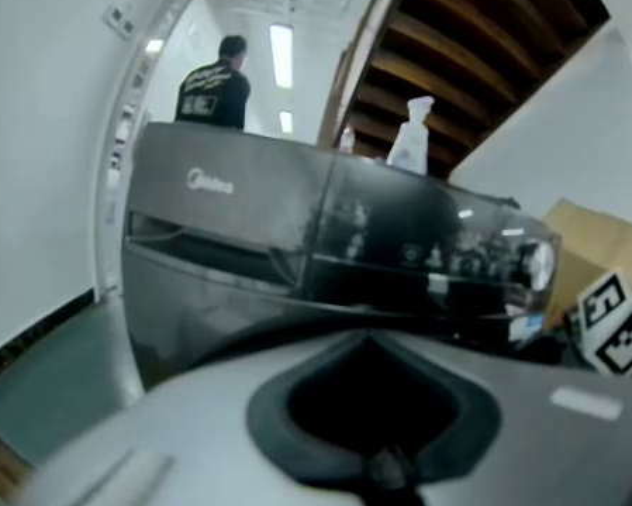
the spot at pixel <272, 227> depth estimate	7.0 in
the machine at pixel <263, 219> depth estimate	7.0 in
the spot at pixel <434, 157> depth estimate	66.2 in
